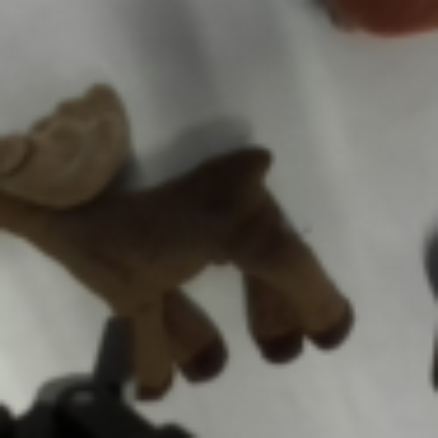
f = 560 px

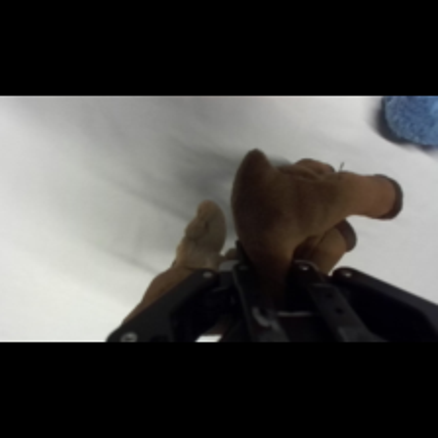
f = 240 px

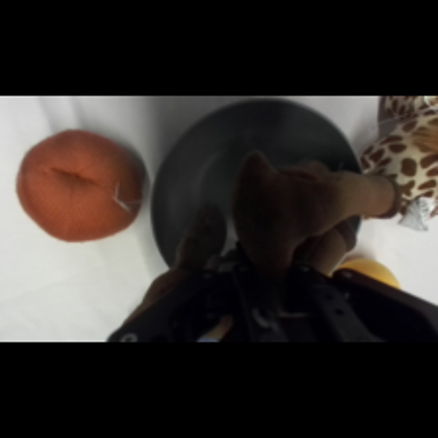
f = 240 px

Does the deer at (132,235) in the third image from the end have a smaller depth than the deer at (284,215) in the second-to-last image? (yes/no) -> No
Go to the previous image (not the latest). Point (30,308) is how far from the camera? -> Roughly 0.291 m
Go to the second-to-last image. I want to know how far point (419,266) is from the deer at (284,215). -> Roughly 0.270 m
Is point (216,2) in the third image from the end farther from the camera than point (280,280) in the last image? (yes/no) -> Yes
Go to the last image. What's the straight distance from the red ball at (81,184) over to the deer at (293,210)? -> Roughly 0.144 m
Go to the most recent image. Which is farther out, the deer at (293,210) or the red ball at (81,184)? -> The red ball
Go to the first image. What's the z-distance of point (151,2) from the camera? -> Roughly 0.284 m
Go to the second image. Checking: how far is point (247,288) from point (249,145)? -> Roughly 0.190 m
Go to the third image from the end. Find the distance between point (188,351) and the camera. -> Roughly 0.308 m
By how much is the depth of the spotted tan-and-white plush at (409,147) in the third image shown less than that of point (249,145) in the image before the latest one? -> 0.063 m
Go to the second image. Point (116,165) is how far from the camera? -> Roughly 0.253 m
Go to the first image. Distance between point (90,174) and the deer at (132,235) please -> Roughly 0.034 m
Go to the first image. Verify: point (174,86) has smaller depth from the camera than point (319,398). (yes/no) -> Yes
